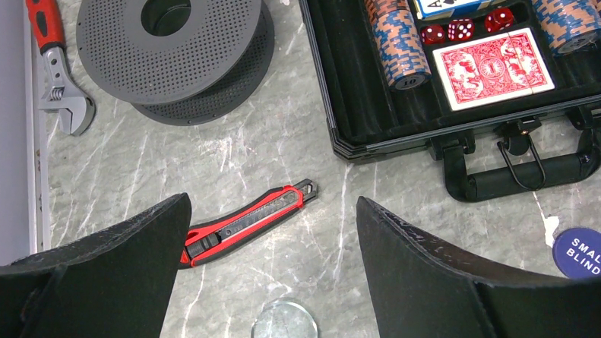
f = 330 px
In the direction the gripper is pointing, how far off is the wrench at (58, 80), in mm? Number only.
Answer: 250
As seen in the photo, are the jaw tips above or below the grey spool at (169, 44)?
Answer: below
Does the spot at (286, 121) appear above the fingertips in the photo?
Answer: yes
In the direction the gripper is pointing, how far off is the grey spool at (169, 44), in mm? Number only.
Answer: 210
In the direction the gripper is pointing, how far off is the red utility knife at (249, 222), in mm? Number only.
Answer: 79
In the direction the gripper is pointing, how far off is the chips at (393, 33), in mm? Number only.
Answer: 208
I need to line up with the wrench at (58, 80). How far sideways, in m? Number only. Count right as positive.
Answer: -0.276
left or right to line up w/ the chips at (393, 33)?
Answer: right
